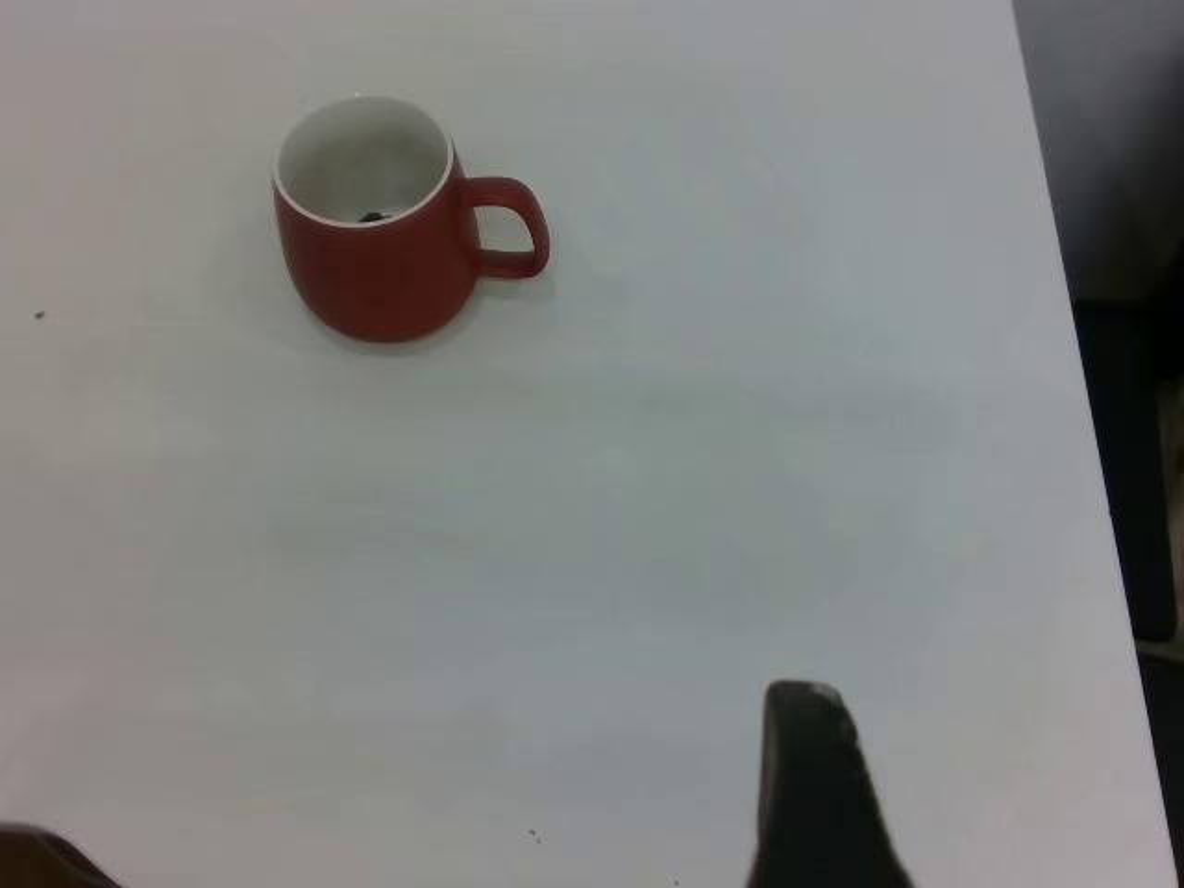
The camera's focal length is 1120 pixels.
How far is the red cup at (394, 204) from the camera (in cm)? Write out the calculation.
Real size ≈ 11.1 cm
Edge pixels: (339, 103), (454, 314)
Size in pixels = √((454 - 339)² + (314 - 103)²) = 240 px
Depth = focal length · real size / size in pixels = 1120 · 11.1 / 240 = 51.8 cm
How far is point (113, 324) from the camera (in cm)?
55.8
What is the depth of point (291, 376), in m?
0.545
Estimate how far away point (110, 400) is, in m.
0.536
